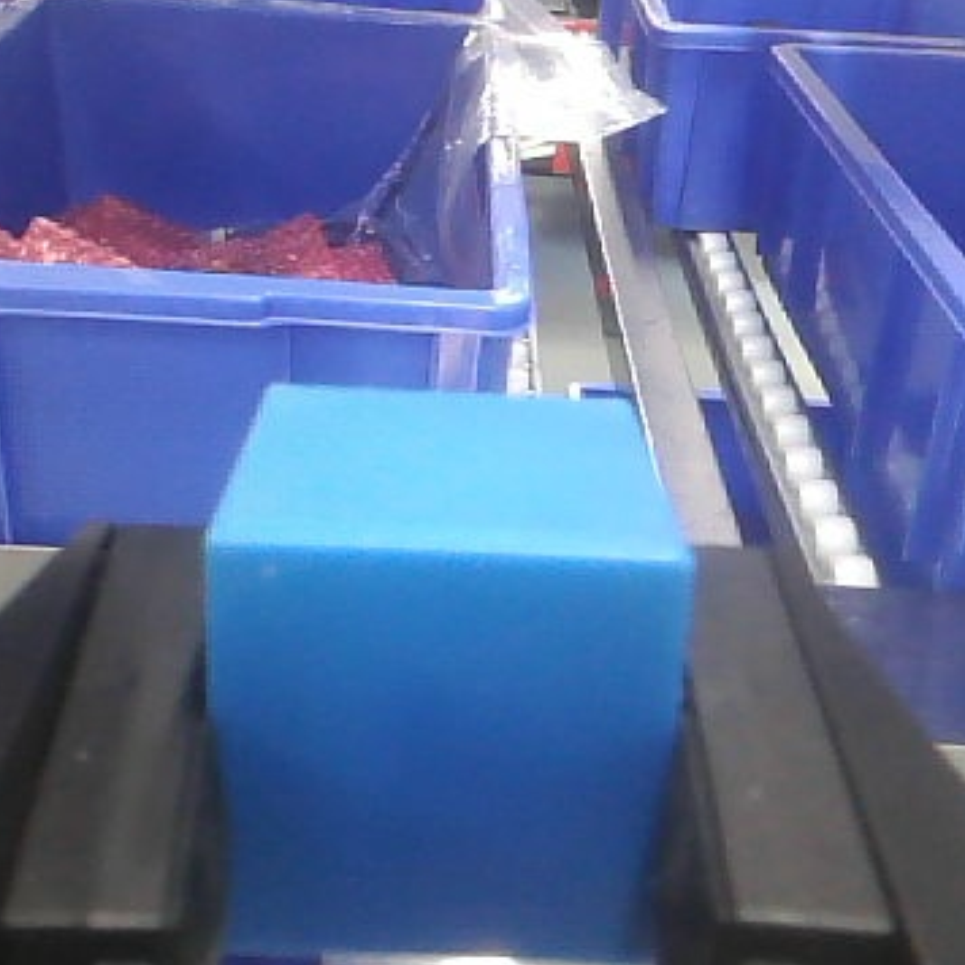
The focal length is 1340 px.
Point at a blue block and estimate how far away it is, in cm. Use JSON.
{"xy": [454, 573], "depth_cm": 8.8}
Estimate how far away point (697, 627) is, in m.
0.100
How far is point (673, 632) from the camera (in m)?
0.090
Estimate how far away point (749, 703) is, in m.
0.092
